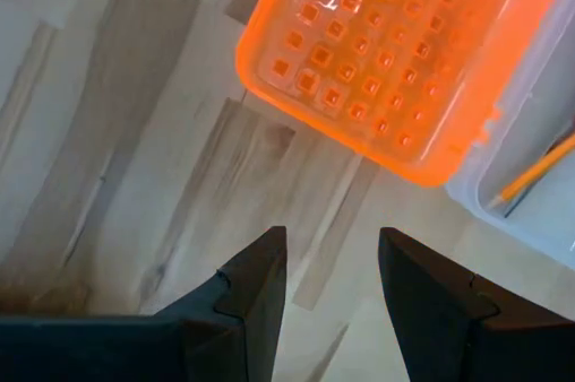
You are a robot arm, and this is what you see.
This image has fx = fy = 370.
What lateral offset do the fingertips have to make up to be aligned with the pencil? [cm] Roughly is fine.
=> 14 cm right.
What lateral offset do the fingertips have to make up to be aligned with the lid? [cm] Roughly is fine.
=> 3 cm right.
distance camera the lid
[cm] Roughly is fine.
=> About 21 cm.
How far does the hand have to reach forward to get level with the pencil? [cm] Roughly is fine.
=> About 13 cm.
